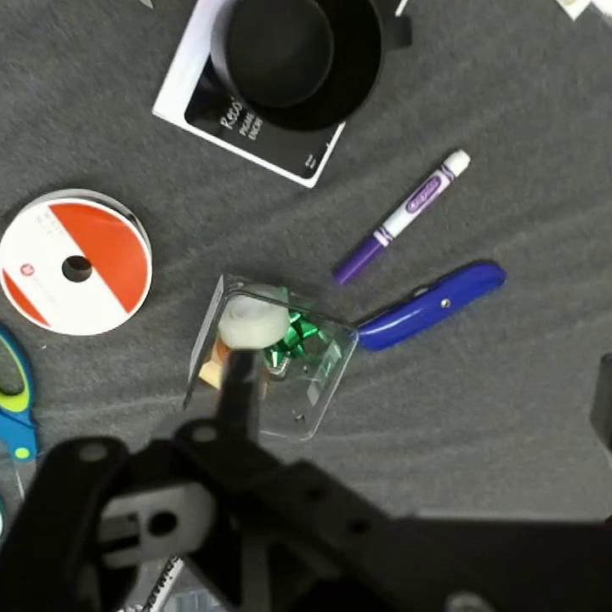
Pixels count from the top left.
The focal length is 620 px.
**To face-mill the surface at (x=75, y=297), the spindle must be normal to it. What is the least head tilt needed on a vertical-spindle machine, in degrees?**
2°.

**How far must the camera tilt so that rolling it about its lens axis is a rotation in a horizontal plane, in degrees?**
27°.

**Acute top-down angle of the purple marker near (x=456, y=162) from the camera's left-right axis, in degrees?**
45°.

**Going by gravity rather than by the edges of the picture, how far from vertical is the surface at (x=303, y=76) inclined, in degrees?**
75°.

